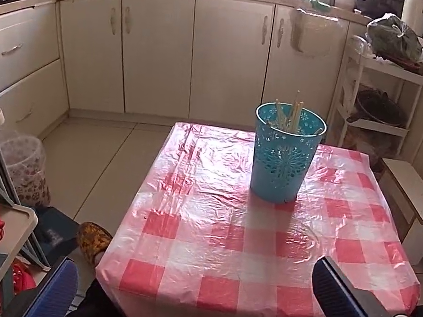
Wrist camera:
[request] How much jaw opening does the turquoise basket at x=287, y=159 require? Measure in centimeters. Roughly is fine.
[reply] 11 centimeters
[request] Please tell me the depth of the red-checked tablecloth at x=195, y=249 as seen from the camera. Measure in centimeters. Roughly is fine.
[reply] About 45 centimeters from the camera.
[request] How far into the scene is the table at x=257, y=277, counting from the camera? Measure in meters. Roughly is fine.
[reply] 0.41 meters.
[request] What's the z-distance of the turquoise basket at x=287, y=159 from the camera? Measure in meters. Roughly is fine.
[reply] Close to 0.48 meters.
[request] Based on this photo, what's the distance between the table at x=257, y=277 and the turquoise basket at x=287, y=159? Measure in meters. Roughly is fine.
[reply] Somewhere around 0.20 meters.
